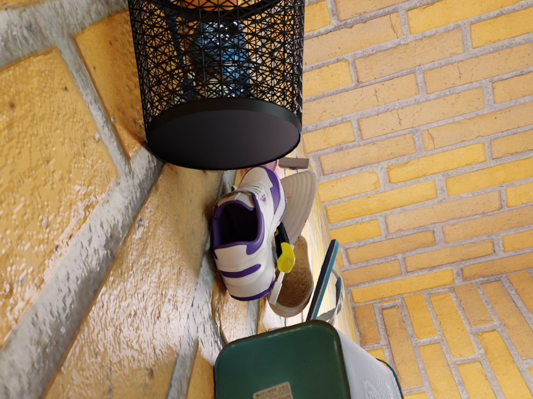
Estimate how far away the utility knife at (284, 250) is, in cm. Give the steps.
Edge pixels: (282, 223), (286, 273)
Physical size across the line of sight ~ 7.9 cm
Apparent size = sqrt((286 - 282)**2 + (273 - 223)**2) = 50 px
Focal length ~ 510 px
Distance from the camera = focal length * physical size / apparent size = 510 * 7.9 / 50 = 80.6 cm
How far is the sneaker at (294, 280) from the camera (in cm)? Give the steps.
Edge pixels: (305, 239), (276, 314)
Physical size across the line of sight ~ 16.0 cm
Apparent size = sqrt((305 - 276)**2 + (314 - 239)**2) = 80 px
Distance from the camera = focal length * physical size / apparent size = 510 * 16.0 / 80 = 102.0 cm
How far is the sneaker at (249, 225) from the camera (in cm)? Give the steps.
Edge pixels: (259, 166), (238, 300)
Physical size across the line of sight ~ 19.6 cm
Apparent size = sqrt((259 - 238)**2 + (300 - 166)**2) = 136 px
Distance from the camera = focal length * physical size / apparent size = 510 * 19.6 / 136 = 73.5 cm
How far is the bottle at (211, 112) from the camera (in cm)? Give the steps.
Edge pixels: (209, 65), (209, 170)
Physical size across the line of sight ~ 15.4 cm
Apparent size = 170 - 65 = 105 px
Distance from the camera = focal length * physical size / apparent size = 510 * 15.4 / 105 = 74.8 cm
